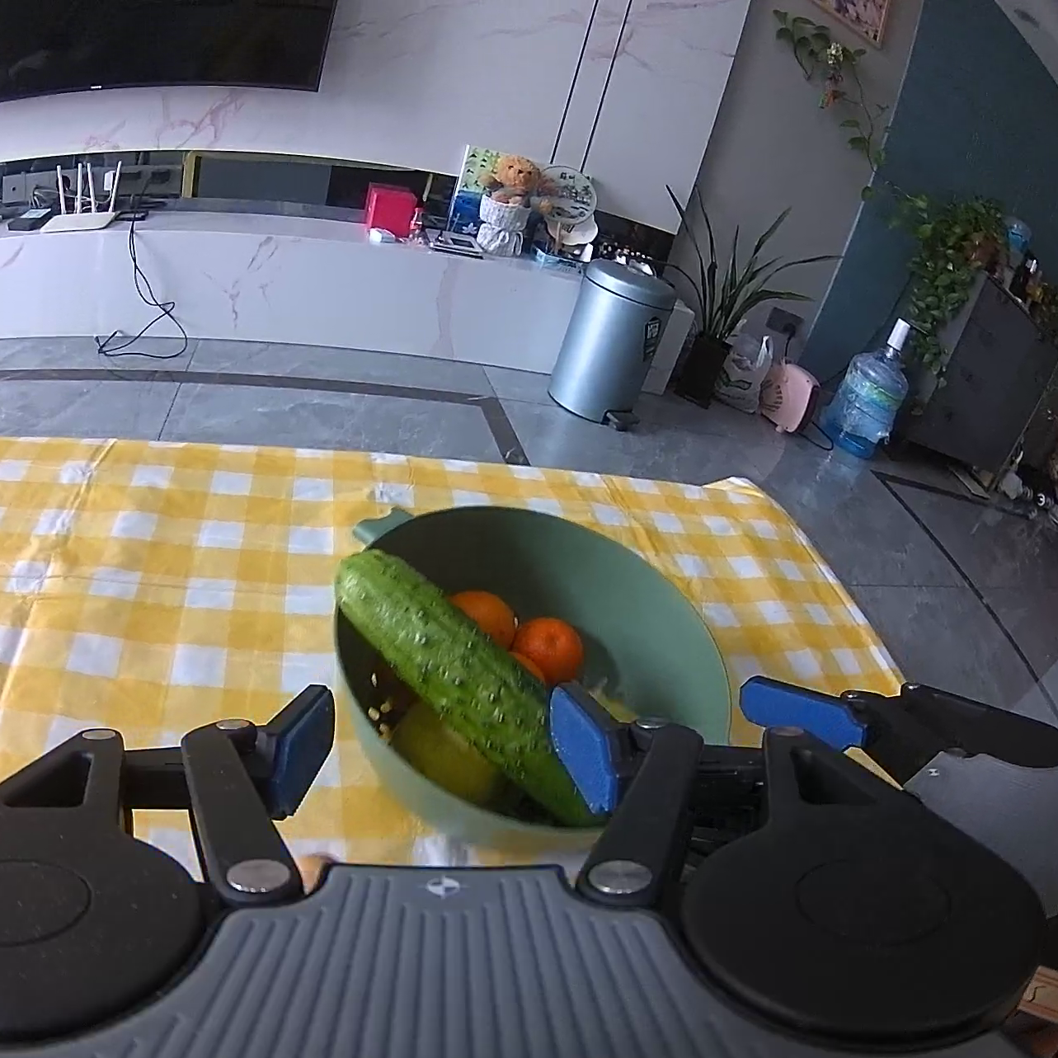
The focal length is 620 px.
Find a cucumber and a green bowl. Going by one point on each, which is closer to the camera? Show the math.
Cucumber: at (481, 693), depth ≈ 22.8 cm
Green bowl: at (651, 653), depth ≈ 33.8 cm
Compare the depths: 22.8 < 33.8
Answer: cucumber
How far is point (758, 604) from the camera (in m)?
0.472
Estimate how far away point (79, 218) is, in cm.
128.4
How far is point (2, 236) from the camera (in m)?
1.177
